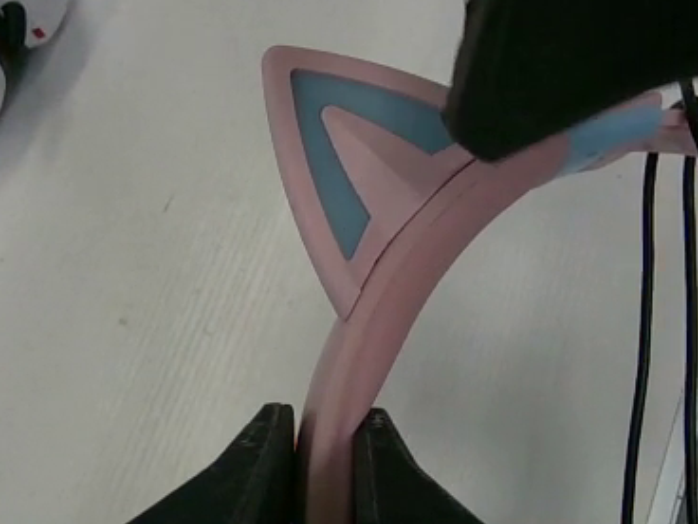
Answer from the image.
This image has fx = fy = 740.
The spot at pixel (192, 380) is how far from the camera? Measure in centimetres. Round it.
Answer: 34 centimetres
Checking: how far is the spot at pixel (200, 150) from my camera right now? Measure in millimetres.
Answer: 376 millimetres
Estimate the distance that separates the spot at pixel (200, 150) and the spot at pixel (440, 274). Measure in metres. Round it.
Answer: 0.26 metres
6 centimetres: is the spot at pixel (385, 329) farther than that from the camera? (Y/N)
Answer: Y
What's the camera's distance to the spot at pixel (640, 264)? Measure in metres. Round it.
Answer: 0.39 metres
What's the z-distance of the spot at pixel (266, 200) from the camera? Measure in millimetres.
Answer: 372 millimetres
